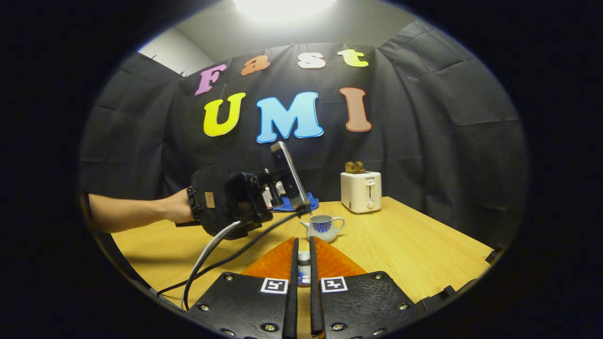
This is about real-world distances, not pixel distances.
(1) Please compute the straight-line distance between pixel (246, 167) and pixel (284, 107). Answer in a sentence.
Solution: The actual distance between pixel (246, 167) and pixel (284, 107) is close to 42.5 cm.
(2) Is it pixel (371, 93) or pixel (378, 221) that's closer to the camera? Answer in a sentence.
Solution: Looking at pixel (371, 93) and pixel (378, 221), the camera sits closer to pixel (378, 221).
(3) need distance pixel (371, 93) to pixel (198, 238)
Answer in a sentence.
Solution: The direct distance between pixel (371, 93) and pixel (198, 238) works out to 113.0 cm.
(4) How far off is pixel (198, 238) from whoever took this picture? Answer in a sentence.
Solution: The picture puts pixel (198, 238) at a depth of 33.9 cm.
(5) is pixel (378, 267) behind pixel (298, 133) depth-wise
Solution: no
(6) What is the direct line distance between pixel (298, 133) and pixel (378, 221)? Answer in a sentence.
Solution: The actual distance between pixel (298, 133) and pixel (378, 221) is close to 58.2 cm.
